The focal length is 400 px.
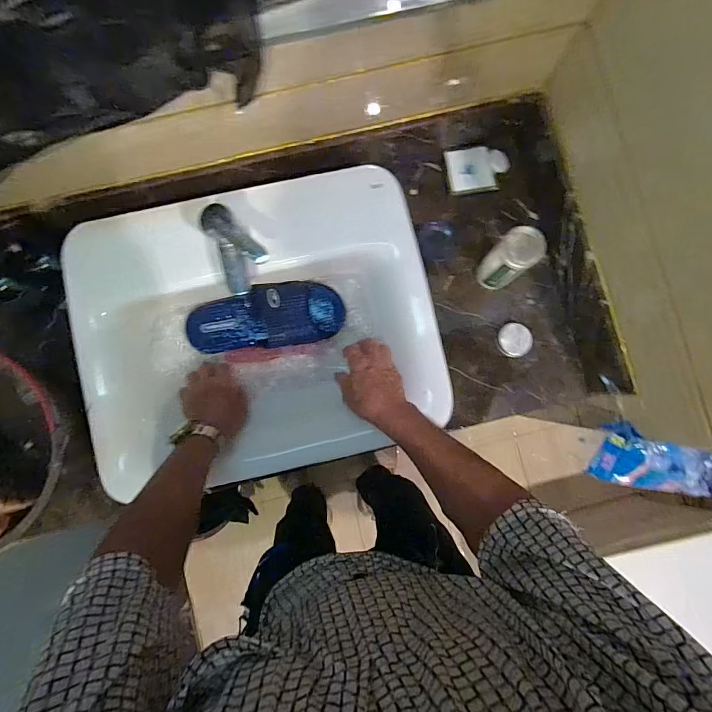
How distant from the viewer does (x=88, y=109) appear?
1.350 ft

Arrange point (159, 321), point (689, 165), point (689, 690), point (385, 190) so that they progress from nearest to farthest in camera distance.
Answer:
point (689, 690)
point (689, 165)
point (385, 190)
point (159, 321)

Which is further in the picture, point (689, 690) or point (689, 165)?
point (689, 165)

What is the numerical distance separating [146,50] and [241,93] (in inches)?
4.07

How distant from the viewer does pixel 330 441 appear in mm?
703

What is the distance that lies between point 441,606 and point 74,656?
0.291m

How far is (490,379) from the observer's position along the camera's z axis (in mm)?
739

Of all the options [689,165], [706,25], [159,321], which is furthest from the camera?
[159,321]

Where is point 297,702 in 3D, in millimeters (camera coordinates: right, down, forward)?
(-37, 217, 250)

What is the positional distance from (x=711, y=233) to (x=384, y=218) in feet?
1.378

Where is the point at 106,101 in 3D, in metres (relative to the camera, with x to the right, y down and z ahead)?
(-0.259, -0.265, 0.416)

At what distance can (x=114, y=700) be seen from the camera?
0.261m

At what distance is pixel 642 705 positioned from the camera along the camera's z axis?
0.235m

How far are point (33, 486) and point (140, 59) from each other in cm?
54.9

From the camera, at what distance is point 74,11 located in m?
0.332

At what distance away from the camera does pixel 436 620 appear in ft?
1.110

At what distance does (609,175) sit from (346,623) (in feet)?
2.149

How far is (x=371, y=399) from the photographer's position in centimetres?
55.7

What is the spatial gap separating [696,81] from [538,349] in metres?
0.412

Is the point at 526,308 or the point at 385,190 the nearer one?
the point at 385,190

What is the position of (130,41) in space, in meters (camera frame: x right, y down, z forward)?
(-0.211, -0.295, 0.375)

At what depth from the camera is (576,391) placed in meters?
0.727

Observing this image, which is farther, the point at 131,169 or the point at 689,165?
the point at 131,169
